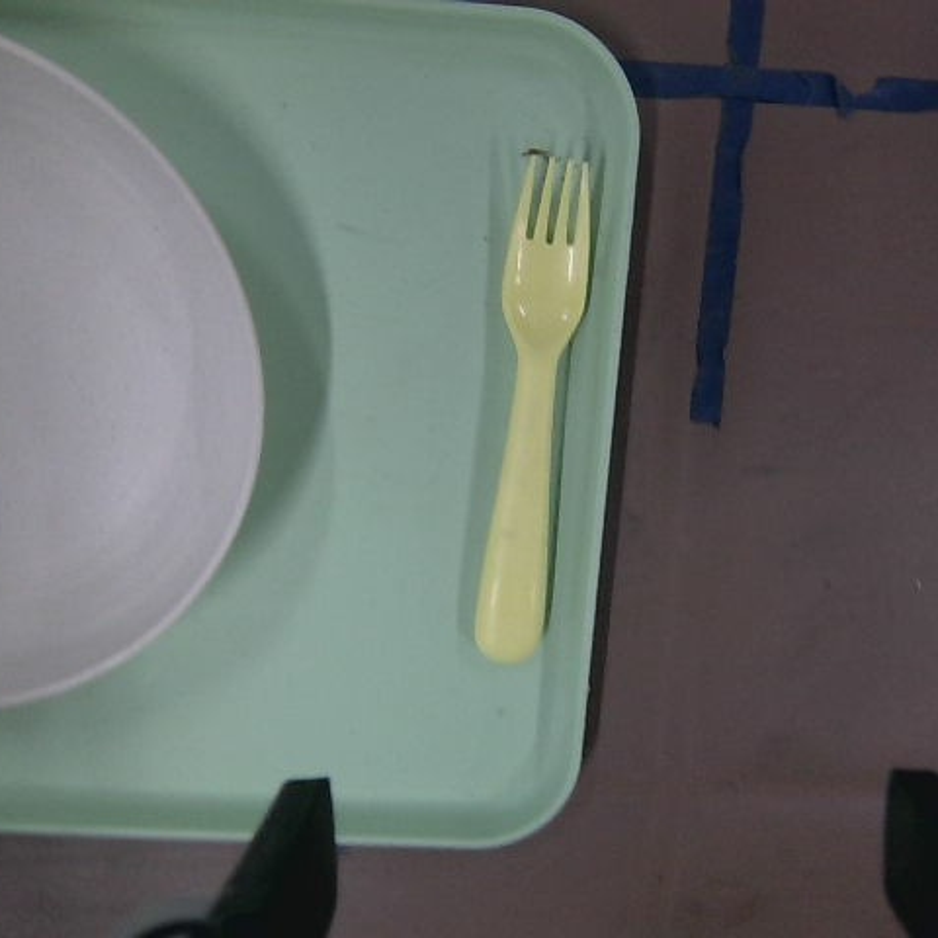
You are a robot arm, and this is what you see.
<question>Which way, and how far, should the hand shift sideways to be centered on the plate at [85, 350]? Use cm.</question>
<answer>14.8 centimetres to the left, approximately.</answer>
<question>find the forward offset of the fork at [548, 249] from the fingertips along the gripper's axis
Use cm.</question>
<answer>It's 12.1 centimetres.</answer>
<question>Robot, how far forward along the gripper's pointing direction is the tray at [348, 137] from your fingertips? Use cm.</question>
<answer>11.9 centimetres along the approach axis.</answer>
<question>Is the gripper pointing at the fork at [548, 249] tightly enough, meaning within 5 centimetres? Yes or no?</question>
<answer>No</answer>
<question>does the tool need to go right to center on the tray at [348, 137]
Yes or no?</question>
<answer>No</answer>
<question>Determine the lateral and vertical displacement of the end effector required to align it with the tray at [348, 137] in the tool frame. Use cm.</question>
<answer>Shift 6.8 centimetres to the left and 14.4 centimetres up.</answer>
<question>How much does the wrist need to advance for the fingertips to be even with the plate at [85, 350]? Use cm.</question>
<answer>11.7 centimetres from the fingertips.</answer>
